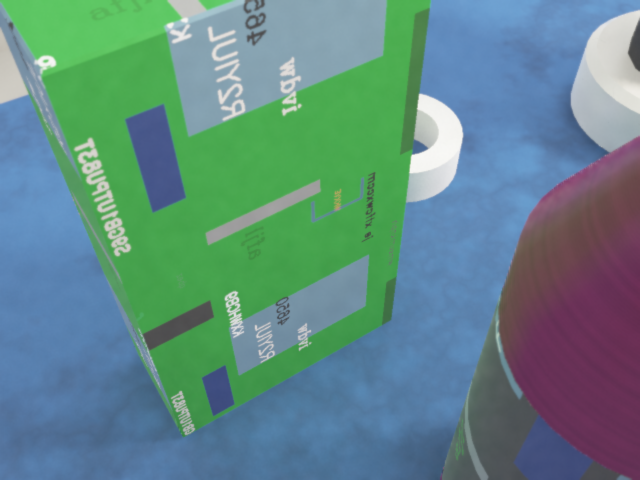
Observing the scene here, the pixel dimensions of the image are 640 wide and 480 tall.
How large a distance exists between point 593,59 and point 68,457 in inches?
10.92

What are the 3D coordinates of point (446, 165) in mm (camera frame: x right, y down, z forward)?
(55, -32, 315)

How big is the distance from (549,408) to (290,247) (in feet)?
0.317

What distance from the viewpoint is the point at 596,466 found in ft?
0.440

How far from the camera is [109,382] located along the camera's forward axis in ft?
0.888

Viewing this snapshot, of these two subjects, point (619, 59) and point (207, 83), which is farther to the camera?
point (619, 59)

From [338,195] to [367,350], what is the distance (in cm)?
9.1

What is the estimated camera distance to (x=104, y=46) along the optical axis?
0.134 m

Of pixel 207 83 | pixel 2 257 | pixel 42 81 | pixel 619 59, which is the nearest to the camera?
pixel 42 81

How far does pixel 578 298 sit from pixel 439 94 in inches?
10.30

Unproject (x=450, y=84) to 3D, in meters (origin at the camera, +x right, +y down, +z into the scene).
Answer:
(0.067, -0.080, 0.374)

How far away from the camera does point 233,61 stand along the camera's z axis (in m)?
0.152

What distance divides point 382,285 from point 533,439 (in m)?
0.119

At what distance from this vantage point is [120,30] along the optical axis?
0.450ft

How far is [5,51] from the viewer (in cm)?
179.2

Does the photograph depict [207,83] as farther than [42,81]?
Yes

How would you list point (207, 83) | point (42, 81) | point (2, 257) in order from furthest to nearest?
point (2, 257)
point (207, 83)
point (42, 81)

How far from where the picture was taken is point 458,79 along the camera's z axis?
376 mm

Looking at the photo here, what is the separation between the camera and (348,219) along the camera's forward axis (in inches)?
8.59

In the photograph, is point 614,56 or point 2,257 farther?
point 614,56

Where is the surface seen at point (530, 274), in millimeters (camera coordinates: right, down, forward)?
(39, 6, 133)

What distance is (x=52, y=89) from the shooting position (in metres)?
0.133

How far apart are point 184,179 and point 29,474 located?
0.467 ft
